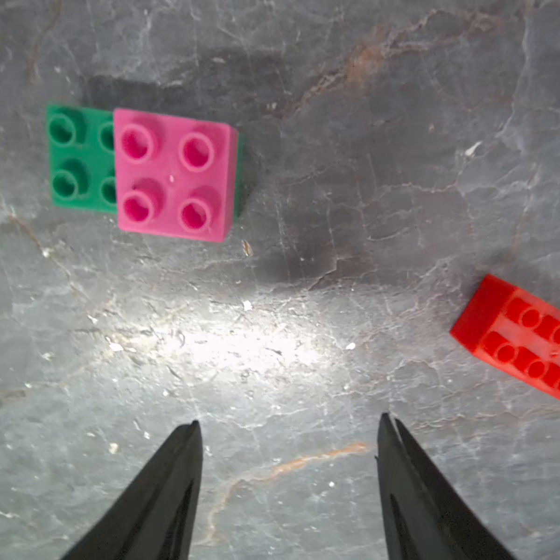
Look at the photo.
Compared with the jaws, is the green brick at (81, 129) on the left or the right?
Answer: Left
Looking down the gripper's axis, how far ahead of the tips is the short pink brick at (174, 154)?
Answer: 3.1 cm
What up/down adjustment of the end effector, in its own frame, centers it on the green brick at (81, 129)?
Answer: 8.1 cm up
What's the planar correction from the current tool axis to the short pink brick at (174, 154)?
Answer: 3.6 cm to the left / 7.6 cm up
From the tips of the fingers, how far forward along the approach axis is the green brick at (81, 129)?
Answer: 4.9 cm
